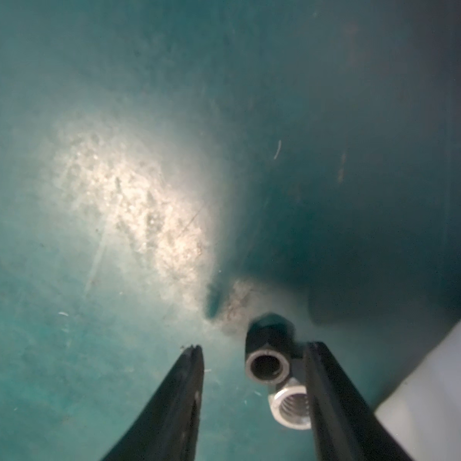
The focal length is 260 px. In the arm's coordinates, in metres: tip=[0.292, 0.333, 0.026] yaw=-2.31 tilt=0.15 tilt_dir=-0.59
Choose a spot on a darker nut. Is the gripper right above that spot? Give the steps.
Darker nut: at (267, 363)
Where the gripper would land: (247, 362)
Gap right in the image ≈ 0.008 m
Gap up in the image ≈ -0.004 m
Image right, in the arm's axes = (cos(yaw), sin(yaw)) = (cos(-2.31), sin(-2.31)) = (-0.674, -0.739)
Image up, in the arm's axes = (-sin(yaw), cos(yaw)) = (0.739, -0.674)
Move = gap right × image right + gap up × image up = 0.008 × (-0.674, -0.739) + (-0.004) × (0.739, -0.674) = (-0.008, -0.003) m
Target = tip + move = (0.292, 0.333) + (-0.008, -0.003) = (0.284, 0.330) m
Distance to move = √((-0.008)² + (-0.003)²) = 0.009 m
Lined up (within 0.02 m)? 0.009 < 0.02, so yes
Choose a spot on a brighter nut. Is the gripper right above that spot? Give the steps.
Brighter nut: at (292, 402)
Where the gripper would land: (247, 362)
Gap right in the image ≈ 0.019 m
Gap up in the image ≈ -0.021 m
Image right, in the arm's axes = (cos(yaw), sin(yaw)) = (cos(-2.31), sin(-2.31)) = (-0.674, -0.739)
Image up, in the arm's axes = (-sin(yaw), cos(yaw)) = (0.739, -0.674)
Move = gap right × image right + gap up × image up = 0.019 × (-0.674, -0.739) + (-0.021) × (0.739, -0.674) = (-0.028, 0.000) m
Target = tip + move = (0.292, 0.333) + (-0.028, 0.000) = (0.264, 0.333) m
Distance to move = √((-0.028)² + 0.000²) = 0.028 m
Lined up (within 0.02 m)? 0.028 ≥ 0.02, so no
